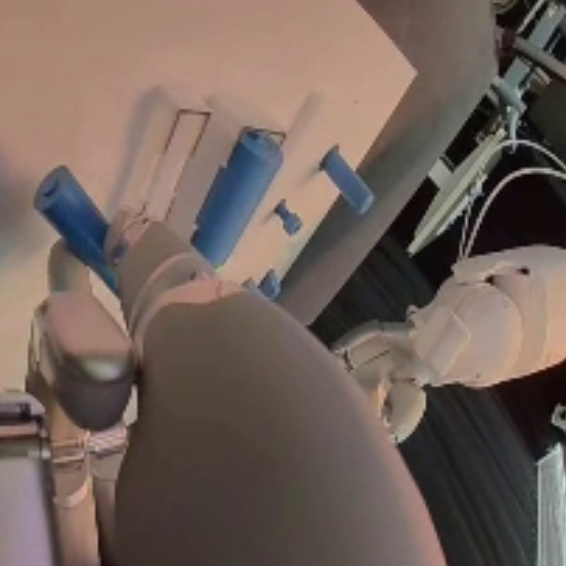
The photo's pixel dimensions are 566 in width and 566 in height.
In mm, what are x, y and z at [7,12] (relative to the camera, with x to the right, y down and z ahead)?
(-66, -61, 73)

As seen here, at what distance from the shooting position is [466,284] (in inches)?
16.54

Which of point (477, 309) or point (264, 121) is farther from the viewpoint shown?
point (477, 309)

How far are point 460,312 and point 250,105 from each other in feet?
1.01

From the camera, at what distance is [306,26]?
0.18 m

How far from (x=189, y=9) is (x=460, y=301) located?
1.221 feet

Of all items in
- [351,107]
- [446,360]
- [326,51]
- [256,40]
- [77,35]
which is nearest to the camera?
[77,35]

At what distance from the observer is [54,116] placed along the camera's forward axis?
0.10 m

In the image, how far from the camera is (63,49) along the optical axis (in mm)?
93

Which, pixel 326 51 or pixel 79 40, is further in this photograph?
pixel 326 51

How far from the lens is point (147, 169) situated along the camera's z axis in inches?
5.87

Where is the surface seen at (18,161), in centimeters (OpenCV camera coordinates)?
(-8.3, -3.6, 10.1)

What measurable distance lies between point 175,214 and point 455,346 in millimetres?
323

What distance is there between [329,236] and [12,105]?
0.44 metres

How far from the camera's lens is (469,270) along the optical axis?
1.386 ft

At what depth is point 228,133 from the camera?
6.39 inches

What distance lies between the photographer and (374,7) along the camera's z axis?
0.22 metres

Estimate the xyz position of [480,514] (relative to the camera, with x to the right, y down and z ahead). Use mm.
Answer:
(1065, 865, 1714)

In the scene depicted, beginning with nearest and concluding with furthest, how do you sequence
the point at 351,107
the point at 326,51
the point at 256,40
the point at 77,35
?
1. the point at 77,35
2. the point at 256,40
3. the point at 326,51
4. the point at 351,107

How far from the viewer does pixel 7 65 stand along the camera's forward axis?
0.266 feet

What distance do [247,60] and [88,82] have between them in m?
0.08

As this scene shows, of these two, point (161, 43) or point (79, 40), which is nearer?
point (79, 40)

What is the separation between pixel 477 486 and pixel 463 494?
0.18 m
